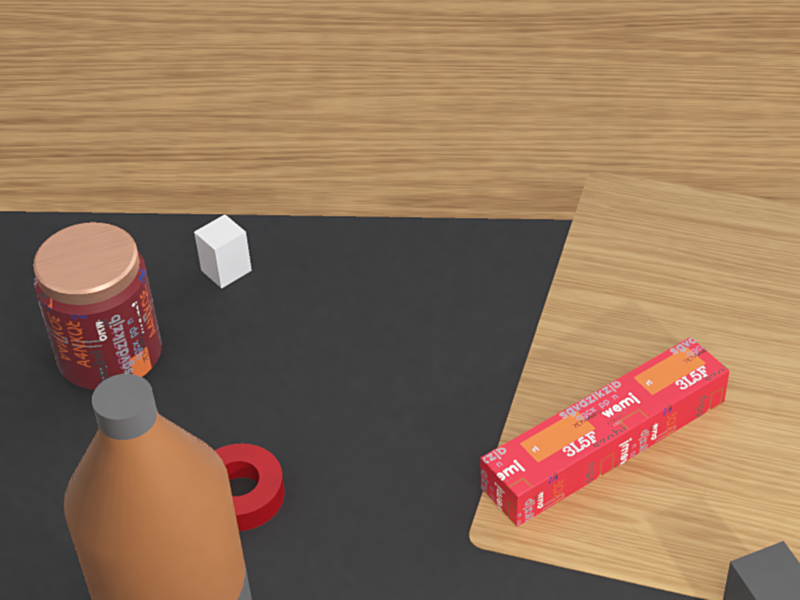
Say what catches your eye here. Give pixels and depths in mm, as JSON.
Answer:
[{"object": "bottle", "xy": [152, 506], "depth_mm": 788}, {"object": "box", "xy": [603, 430], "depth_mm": 1096}]

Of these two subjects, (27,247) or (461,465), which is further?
(27,247)

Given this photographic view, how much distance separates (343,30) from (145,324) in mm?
1808

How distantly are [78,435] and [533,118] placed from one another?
165.7cm

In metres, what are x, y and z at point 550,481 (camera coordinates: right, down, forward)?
(0.104, 0.126, 1.073)

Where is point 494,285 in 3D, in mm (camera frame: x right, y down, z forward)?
(76, -12, 1254)

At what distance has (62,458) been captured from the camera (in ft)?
3.758

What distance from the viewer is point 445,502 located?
43.44 inches

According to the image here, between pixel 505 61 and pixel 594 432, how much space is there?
1795mm

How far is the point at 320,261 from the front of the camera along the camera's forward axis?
1.282 m

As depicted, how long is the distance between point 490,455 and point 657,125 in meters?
1.677

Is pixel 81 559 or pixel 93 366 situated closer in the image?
pixel 81 559

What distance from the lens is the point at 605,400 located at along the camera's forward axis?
1.115 metres

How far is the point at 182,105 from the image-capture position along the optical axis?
2757 mm

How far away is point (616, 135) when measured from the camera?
265.2 cm

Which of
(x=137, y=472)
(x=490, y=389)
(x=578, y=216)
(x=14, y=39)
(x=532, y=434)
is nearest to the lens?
(x=137, y=472)

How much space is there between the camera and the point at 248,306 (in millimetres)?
1249

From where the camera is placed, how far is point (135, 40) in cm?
290.1
